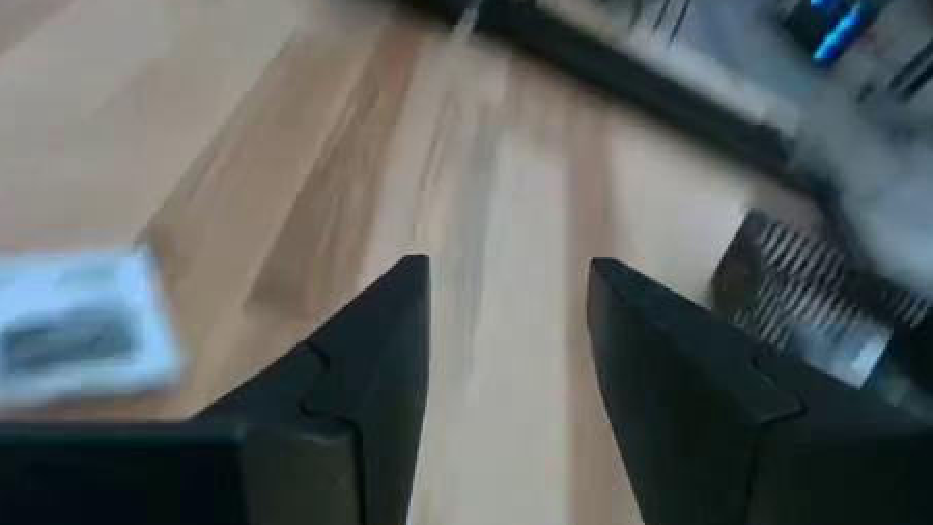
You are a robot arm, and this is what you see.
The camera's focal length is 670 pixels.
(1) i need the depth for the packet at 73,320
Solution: Around 20.1 centimeters.
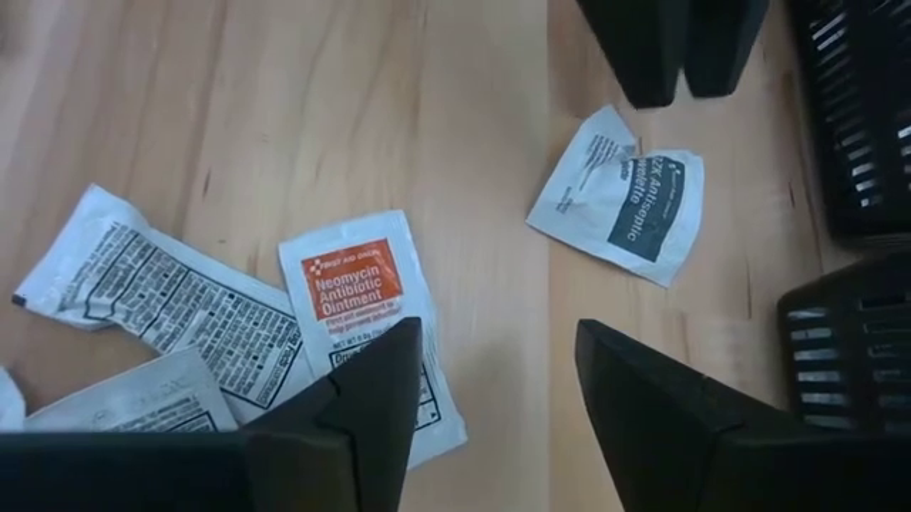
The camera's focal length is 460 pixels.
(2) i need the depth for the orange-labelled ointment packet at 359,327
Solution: Around 11.2 centimeters.
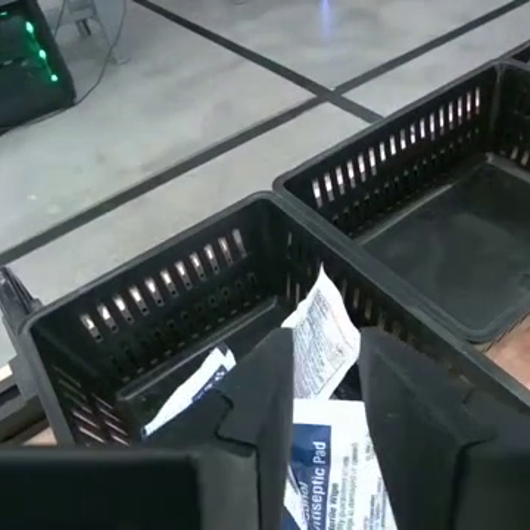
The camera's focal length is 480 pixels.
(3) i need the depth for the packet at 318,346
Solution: Around 15.8 centimeters.
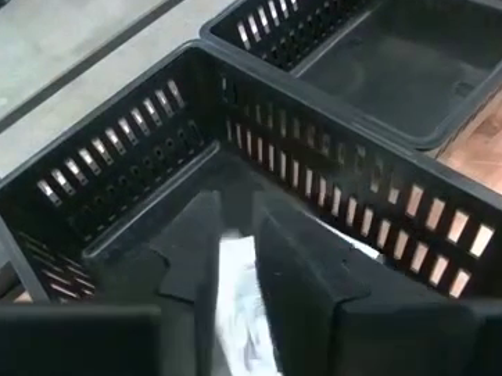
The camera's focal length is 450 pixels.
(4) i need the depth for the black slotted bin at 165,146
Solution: Around 20.9 centimeters.
